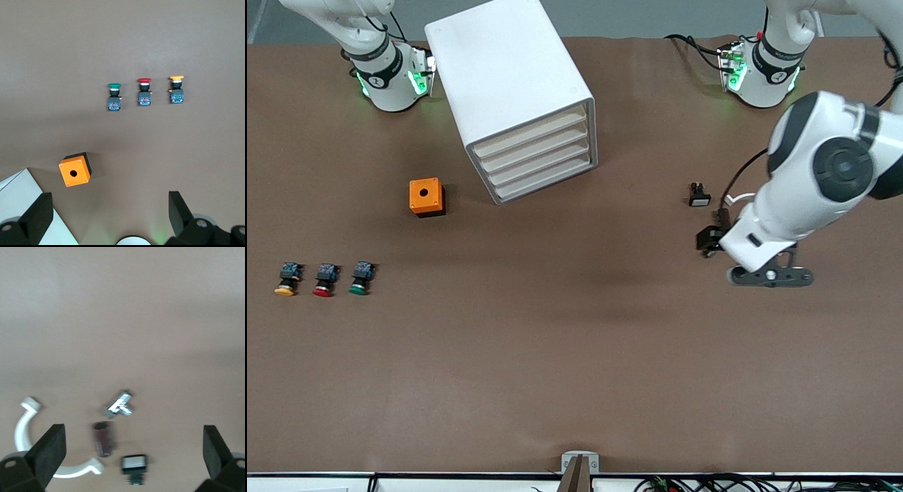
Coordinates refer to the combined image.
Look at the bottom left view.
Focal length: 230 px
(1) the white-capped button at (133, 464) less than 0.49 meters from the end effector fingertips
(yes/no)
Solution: Yes.
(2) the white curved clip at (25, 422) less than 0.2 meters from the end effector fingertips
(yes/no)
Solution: No.
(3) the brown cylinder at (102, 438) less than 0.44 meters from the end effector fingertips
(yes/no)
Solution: Yes.
